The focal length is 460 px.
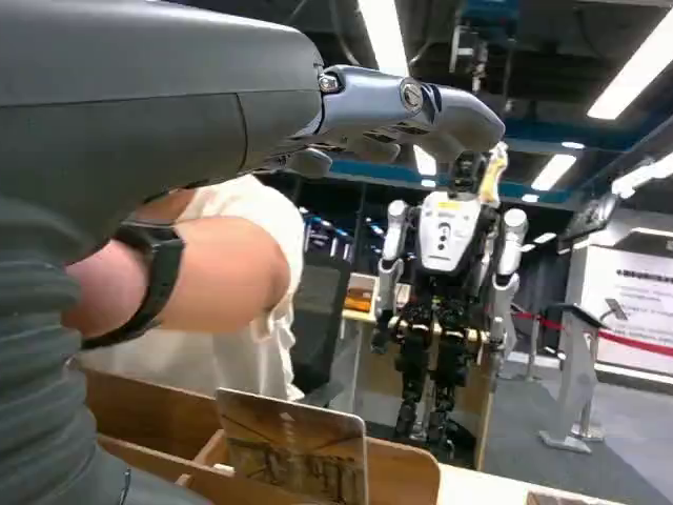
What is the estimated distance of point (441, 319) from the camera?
2.08 m

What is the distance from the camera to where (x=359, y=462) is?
153 mm

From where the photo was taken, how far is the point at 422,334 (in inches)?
85.36

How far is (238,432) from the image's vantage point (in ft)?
0.54

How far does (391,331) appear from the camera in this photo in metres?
2.30

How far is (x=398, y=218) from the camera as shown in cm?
220.9

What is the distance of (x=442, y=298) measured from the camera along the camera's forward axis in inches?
84.10

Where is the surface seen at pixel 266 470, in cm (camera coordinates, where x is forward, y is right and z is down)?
(17.0, -2.5, 8.1)

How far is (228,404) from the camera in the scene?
0.16m

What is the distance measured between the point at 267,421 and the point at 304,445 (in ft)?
0.05

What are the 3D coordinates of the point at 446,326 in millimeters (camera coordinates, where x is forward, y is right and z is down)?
(2057, 505, 339)

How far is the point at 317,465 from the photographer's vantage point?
0.524 feet

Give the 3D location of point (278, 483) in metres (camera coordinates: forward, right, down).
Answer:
(0.172, -0.021, 0.086)
